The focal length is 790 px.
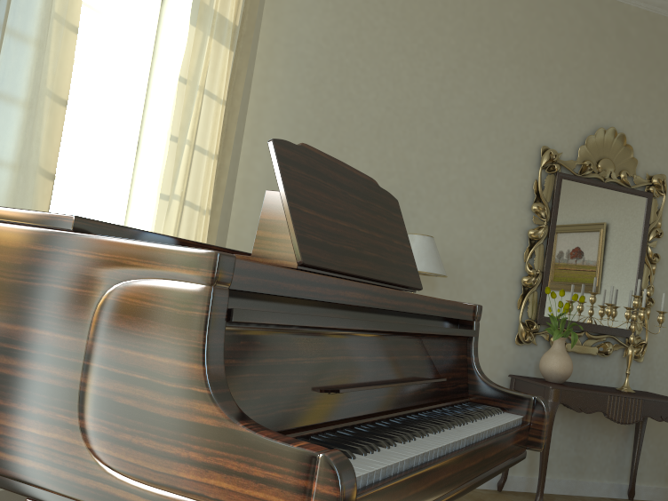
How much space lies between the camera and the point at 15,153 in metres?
2.98

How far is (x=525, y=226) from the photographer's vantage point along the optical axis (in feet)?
17.5

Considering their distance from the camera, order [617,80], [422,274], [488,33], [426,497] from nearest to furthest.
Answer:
1. [426,497]
2. [422,274]
3. [488,33]
4. [617,80]

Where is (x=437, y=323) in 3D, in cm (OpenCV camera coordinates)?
(30, 21, 226)

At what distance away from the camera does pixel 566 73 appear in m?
5.46

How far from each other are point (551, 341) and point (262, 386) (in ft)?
14.4

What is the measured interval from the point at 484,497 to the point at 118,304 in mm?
4261

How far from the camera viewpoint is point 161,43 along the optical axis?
434cm

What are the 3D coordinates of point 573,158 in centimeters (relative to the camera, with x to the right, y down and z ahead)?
(167, -64, 548)

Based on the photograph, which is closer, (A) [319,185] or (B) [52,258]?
(B) [52,258]

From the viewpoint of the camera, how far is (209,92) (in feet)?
13.3

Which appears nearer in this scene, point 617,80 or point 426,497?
point 426,497

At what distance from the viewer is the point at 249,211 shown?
4709 mm

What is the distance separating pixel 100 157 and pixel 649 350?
4024 mm

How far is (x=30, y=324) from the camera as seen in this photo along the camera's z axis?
1.27 meters

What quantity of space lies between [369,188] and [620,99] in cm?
420

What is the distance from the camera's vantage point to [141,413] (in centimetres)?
116

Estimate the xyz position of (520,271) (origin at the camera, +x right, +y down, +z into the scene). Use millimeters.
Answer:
(1260, 141, 5331)

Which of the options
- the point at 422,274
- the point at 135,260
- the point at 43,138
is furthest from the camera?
the point at 422,274

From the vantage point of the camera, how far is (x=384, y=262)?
1928 millimetres

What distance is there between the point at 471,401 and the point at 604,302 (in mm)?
3416

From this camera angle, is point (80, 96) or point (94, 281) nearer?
point (94, 281)

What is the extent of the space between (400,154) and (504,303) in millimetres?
1238
